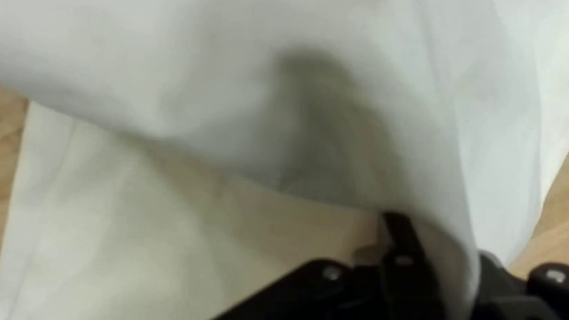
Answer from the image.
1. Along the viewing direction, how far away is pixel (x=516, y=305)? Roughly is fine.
0.10m
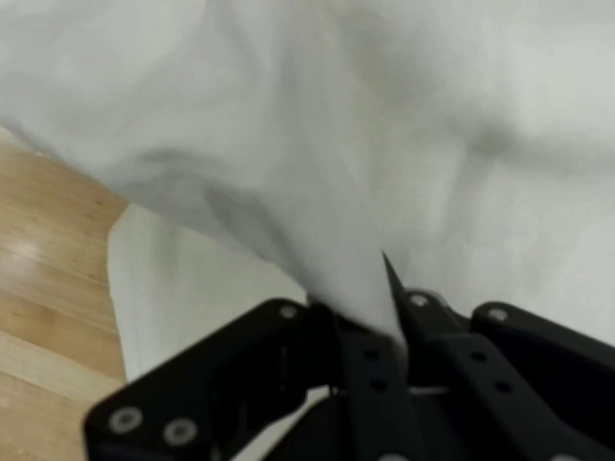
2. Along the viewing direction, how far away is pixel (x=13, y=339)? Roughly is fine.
0.24m
